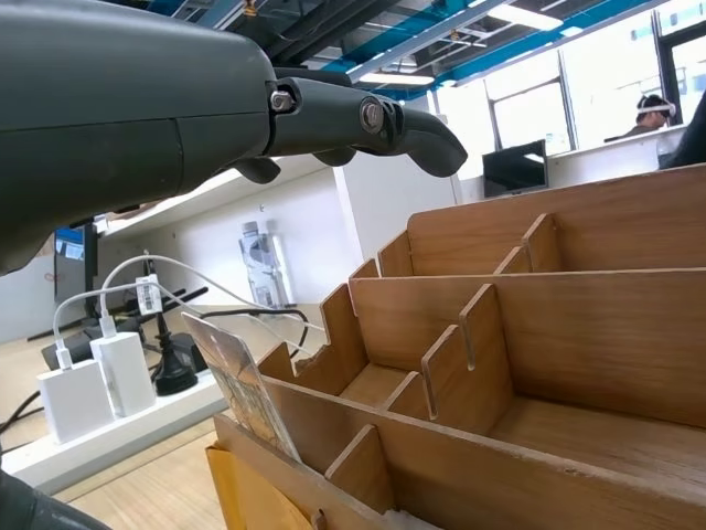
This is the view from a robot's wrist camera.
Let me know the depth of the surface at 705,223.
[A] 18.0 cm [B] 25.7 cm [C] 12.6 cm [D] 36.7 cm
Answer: [A]
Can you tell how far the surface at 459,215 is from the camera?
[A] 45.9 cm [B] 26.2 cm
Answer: [B]
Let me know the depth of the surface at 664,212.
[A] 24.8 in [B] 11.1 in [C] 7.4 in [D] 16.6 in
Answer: [C]
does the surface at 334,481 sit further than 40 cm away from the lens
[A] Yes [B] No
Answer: [B]
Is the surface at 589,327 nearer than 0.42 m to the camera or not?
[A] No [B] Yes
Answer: [B]
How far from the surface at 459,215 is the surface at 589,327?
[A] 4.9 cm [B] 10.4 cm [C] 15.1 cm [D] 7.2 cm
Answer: [B]
